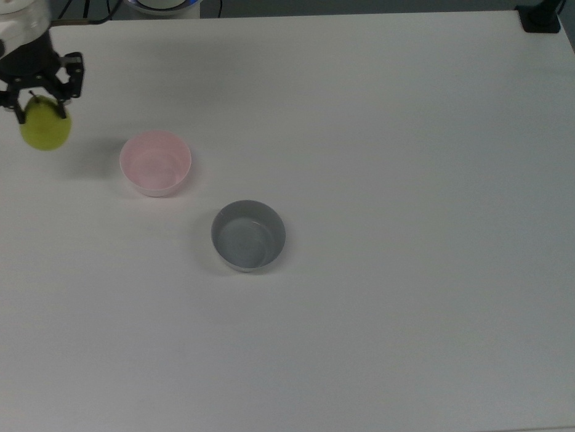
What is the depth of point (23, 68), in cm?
63.6
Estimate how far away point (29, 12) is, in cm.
57.0
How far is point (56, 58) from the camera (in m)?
0.69
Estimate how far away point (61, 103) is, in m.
0.75
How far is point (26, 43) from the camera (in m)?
0.61
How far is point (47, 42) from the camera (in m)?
0.64
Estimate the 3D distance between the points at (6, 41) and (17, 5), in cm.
4.1
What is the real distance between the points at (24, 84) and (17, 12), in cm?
14.9
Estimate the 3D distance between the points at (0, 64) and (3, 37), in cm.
7.0
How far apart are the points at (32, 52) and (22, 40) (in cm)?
3.5
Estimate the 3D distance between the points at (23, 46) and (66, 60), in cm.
8.3
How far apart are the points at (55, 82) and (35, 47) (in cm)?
9.9
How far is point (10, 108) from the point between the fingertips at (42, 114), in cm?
5.4
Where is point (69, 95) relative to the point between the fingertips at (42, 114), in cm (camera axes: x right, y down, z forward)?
4.8, -1.9, -3.4
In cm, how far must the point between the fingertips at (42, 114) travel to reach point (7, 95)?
6.2
